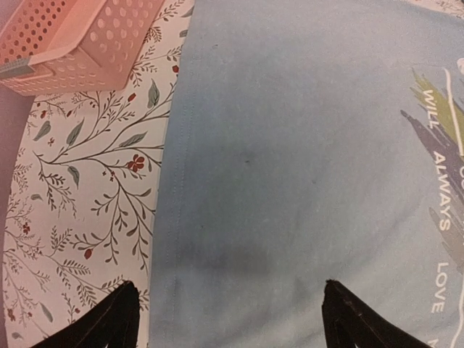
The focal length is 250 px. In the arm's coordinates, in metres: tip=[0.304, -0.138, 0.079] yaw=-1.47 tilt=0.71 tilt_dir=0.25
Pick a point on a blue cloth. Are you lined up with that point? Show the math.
Blue cloth: at (290, 181)
Spot straight below the gripper: (244, 270)
Error right in the image: about 0.034 m
Error up in the image: about 0.063 m
Image right, in the arm's axes = (cos(yaw), sin(yaw)) = (cos(-1.47), sin(-1.47)) = (0.101, -0.995)
Image up, in the arm's axes = (-sin(yaw), cos(yaw)) = (0.995, 0.101)
Move = error right * image right + error up * image up = 0.034 * (0.101, -0.995) + 0.063 * (0.995, 0.101) = (0.066, -0.027) m
Target = tip + move = (0.304, -0.138) + (0.066, -0.027) = (0.370, -0.165) m
Distance to move = sqrt(0.066^2 + (-0.027)^2) = 0.071 m
Lined up (within 0.02 m)? 0.071 >= 0.02, so no
